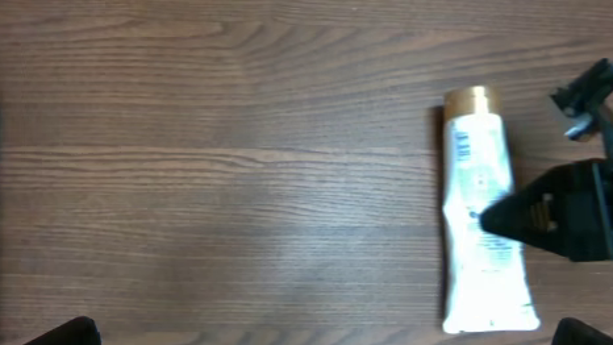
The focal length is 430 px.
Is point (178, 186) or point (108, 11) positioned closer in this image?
point (178, 186)

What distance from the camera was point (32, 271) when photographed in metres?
0.37

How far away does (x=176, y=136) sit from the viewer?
1.300 feet

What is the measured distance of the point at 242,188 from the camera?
391 mm

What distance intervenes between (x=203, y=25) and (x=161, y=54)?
49 mm

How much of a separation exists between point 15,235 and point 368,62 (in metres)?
0.36

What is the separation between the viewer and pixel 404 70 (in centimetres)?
41.9

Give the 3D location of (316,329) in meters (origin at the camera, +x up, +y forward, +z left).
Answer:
(-0.139, 0.373, -0.009)

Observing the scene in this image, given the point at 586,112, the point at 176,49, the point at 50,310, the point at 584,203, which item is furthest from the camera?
the point at 176,49

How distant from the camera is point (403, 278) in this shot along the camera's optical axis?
1.260 feet

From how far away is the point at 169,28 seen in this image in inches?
16.30

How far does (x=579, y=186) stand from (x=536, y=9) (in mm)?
249

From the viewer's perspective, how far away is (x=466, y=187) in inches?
14.57

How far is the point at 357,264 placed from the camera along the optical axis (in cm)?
38.4

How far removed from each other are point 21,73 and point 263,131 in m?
0.23

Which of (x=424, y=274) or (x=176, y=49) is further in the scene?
(x=176, y=49)

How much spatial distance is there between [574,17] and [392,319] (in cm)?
36.0

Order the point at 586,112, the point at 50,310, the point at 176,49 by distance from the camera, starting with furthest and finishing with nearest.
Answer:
the point at 176,49, the point at 50,310, the point at 586,112

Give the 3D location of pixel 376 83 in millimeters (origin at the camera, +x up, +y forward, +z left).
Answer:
(85, 415, -68)

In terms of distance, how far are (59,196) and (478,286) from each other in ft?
1.24

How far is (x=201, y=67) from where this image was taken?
1.341 feet

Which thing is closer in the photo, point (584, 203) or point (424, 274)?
point (584, 203)

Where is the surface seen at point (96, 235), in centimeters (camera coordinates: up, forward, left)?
(-5.5, 37.8, 18.5)
